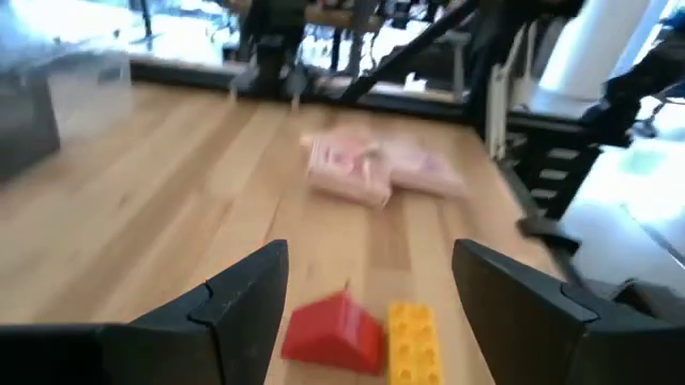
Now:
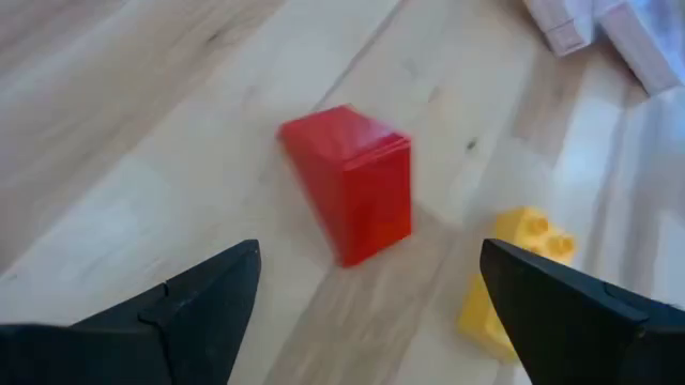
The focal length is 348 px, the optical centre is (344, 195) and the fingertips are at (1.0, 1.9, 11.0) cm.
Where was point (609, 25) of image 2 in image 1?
[396, 180]
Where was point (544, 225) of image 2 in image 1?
[423, 312]
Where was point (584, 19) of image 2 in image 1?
[379, 185]
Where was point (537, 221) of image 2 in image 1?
[418, 310]
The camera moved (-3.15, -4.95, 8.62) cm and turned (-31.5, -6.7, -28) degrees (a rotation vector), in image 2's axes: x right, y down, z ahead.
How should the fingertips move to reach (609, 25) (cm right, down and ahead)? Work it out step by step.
Match in image 1: (396, 180)
Lens distortion: small
Corrected for the turn = (396, 180) rotated by (31.5, 6.7, 28) degrees = (505, 13)
Shift in x = 505 - 609 = -104 px
Pixels from centre = 505 - 344 = 161 px
Depth = (focal length * move right - pixels from centre * move ahead) / shift = (348 * (-3.15) - 161 * 8.62) / (-104) = (-1096.2 - 1387.82) / (-104) = -2484.02 / (-104) = 23.9 cm
Right of the camera ≈ 18.5 cm
Down from the camera ≈ -11.9 cm
From the fingertips = (right, down, depth) - fingertips = (18.5, -11.9, 23.9) - (1.0, 1.9, 11.0) = (17.5, -13.8, 12.9) cm
Would the fingertips close on that exact spot? no
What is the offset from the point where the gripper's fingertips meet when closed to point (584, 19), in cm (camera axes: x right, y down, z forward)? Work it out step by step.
Match in image 1: (379, 185)
Lens distortion: small
Corrected for the turn = (379, 185) rotated by (31.5, 6.7, 28) degrees = (483, 9)
Shift in x = 483 - 584 = -101 px
Pixels from centre = 483 - 344 = 139 px
Depth = (focal length * move right - pixels from centre * move ahead) / shift = (348 * (-3.15) - 139 * 8.62) / (-101) = (-1096.2 - 1198.18) / (-101) = -2294.38 / (-101) = 22.7 cm
Right of the camera ≈ 15.9 cm
Down from the camera ≈ -11.6 cm
From the fingertips = (right, down, depth) - fingertips = (15.9, -11.6, 22.7) - (1.0, 1.9, 11.0) = (14.9, -13.5, 11.7) cm
Would the fingertips close on that exact spot? no
